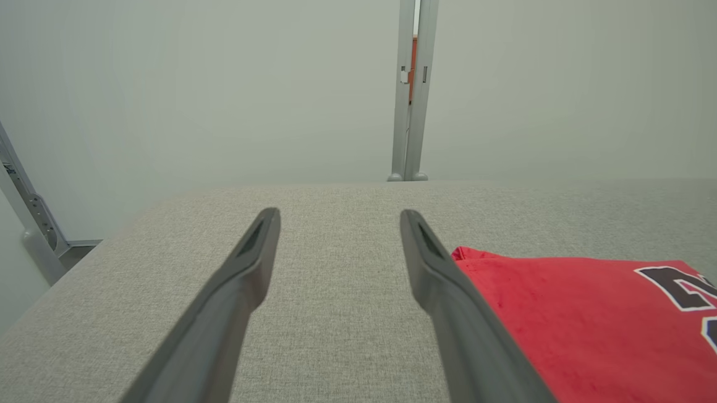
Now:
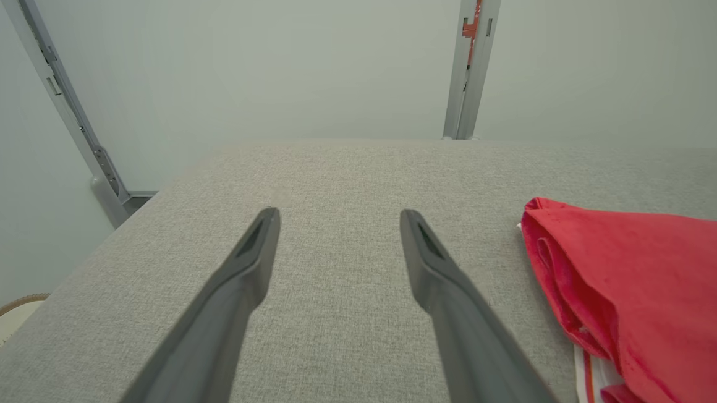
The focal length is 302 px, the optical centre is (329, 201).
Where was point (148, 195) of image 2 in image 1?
[90, 244]
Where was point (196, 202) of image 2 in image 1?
[127, 263]
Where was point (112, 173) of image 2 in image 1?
[49, 223]
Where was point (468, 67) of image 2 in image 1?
[409, 109]
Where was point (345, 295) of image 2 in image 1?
[276, 364]
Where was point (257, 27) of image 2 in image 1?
[203, 74]
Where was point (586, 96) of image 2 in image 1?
[515, 133]
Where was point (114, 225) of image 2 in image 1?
[51, 280]
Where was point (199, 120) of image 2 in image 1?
[146, 165]
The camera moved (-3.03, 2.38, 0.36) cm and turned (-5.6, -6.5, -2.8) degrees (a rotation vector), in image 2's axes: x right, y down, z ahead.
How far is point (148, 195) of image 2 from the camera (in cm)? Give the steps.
In image 1: (90, 244)
Lens distortion: small
With the camera's turn undone = (90, 244) rotated by (5.6, 6.5, 2.8) degrees = (142, 202)
Shift in y = 202 − 195 = 7 px, too small to triangulate
Estimated depth ≈ 97.7 cm
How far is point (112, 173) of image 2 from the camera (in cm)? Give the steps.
In image 1: (49, 223)
Lens distortion: too large to triangulate
Estimated depth ≈ 93.1 cm
